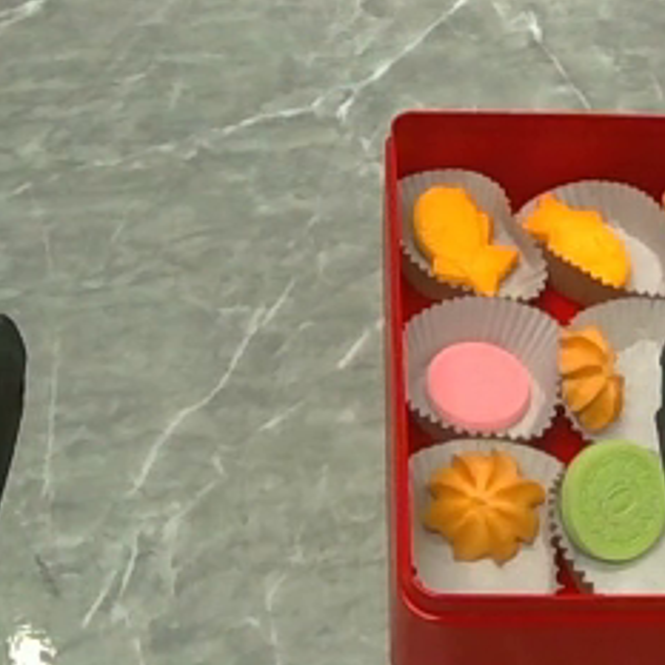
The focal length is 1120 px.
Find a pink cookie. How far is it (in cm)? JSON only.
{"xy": [478, 381], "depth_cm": 47.3}
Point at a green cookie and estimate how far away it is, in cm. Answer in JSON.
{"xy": [609, 500], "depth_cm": 41.5}
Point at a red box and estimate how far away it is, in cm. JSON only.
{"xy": [572, 643], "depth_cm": 35.8}
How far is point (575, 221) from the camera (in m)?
0.526
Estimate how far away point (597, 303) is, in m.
0.483
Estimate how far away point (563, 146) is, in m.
0.532
